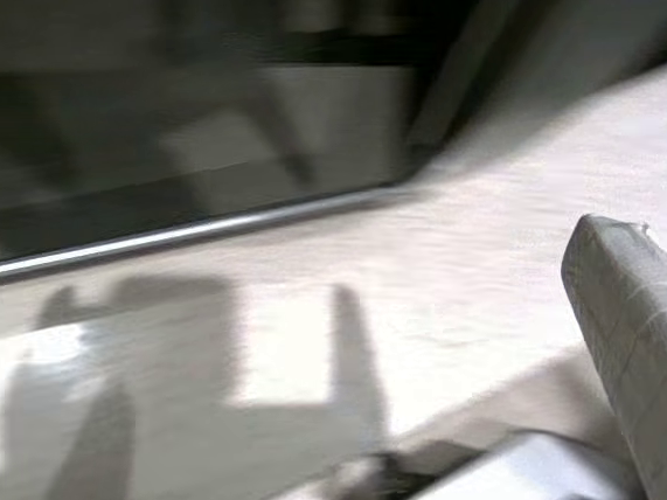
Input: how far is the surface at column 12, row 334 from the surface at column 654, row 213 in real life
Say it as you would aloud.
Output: twenty-eight centimetres
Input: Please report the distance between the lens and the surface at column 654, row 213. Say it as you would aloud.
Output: thirty-six centimetres
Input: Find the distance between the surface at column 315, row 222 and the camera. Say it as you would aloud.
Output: thirty-two centimetres
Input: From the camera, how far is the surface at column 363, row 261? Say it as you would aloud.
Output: thirty-one centimetres
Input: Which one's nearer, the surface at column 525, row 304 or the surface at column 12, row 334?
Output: the surface at column 12, row 334
